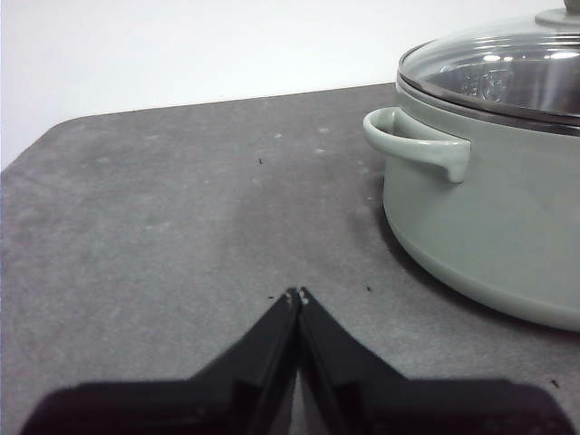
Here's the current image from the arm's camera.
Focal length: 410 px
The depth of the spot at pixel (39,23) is 26 inches.
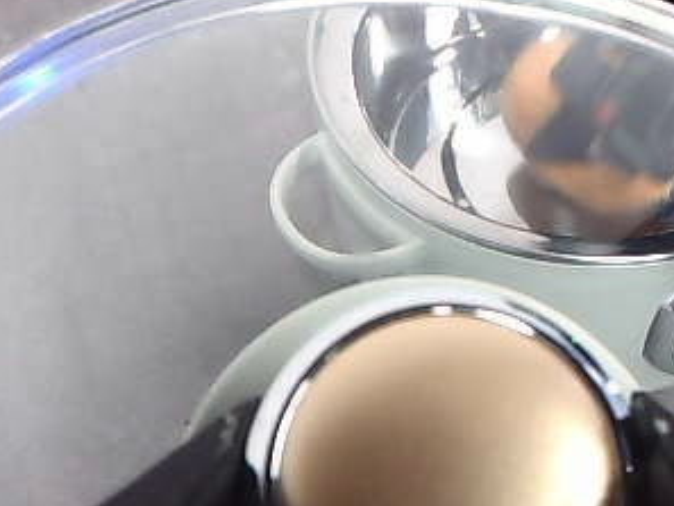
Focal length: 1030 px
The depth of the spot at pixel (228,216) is 22 inches.
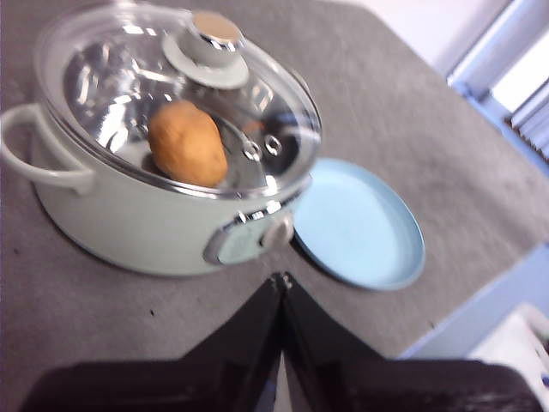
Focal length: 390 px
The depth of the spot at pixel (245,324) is 4 inches.
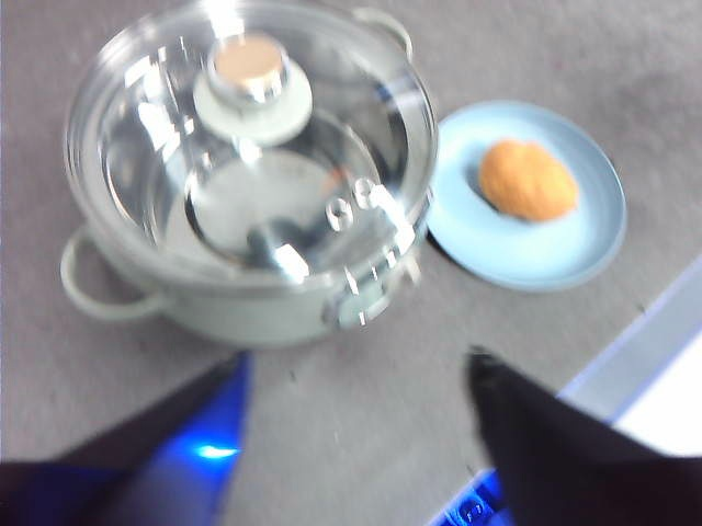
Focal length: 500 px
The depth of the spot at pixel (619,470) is 3 inches.
